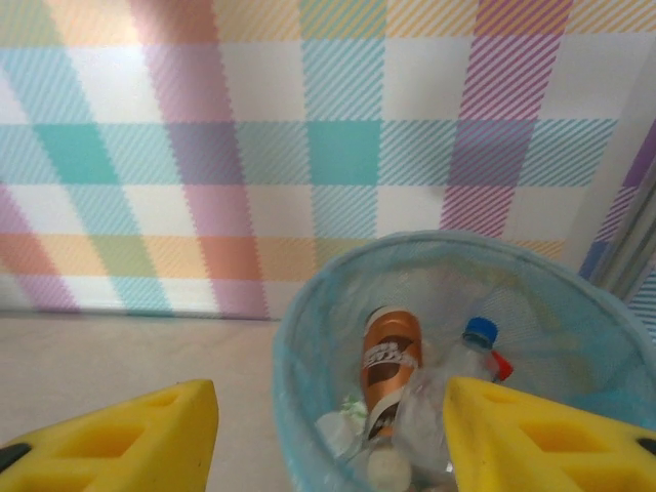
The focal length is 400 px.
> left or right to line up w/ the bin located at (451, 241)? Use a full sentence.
Aligning the TCP with the bin located at (451, 241) requires a shift to the right.
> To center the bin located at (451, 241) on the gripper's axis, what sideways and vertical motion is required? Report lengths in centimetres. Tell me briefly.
It's 12.0 centimetres right and 9.3 centimetres down.
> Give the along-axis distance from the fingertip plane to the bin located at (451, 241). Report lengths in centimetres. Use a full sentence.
The forward distance from the fingertips along the tool axis to the bin located at (451, 241) is 28.2 centimetres.
